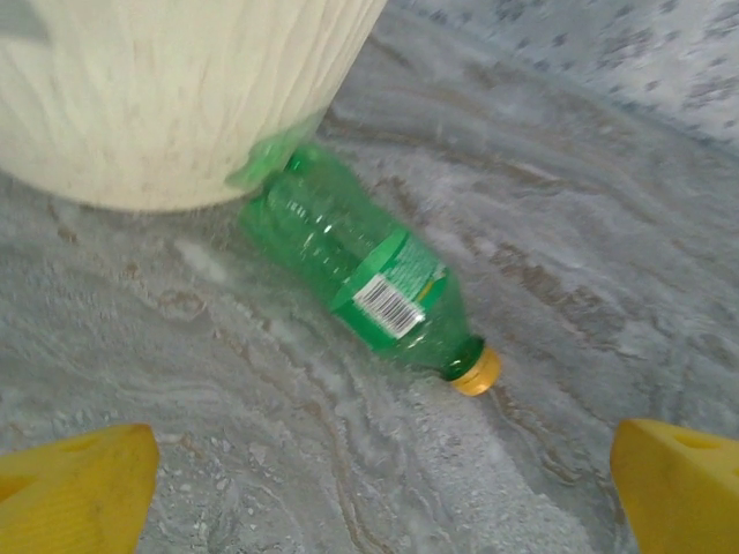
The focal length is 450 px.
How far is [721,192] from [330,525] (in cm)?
49.2

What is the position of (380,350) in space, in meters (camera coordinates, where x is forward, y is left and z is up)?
(0.233, -0.003, -0.037)

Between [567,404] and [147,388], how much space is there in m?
0.252

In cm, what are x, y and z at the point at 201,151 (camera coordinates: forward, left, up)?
(19.8, 7.6, 5.5)

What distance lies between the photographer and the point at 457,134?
1.139 feet

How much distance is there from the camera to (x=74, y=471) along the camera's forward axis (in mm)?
72

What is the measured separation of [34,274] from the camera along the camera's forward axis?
211 millimetres

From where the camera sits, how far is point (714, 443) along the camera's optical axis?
0.075 meters

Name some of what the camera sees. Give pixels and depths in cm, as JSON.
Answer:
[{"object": "bin", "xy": [151, 105], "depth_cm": 16.0}]

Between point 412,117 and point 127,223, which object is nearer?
point 127,223

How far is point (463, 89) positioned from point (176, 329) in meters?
0.286

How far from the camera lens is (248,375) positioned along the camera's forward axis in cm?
23.1

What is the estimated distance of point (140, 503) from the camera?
0.089 metres

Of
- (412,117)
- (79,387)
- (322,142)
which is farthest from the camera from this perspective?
(412,117)

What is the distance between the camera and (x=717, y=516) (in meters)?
0.064

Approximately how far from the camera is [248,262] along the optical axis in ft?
0.827

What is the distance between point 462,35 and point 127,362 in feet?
1.197

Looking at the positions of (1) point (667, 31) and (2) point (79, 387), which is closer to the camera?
(2) point (79, 387)
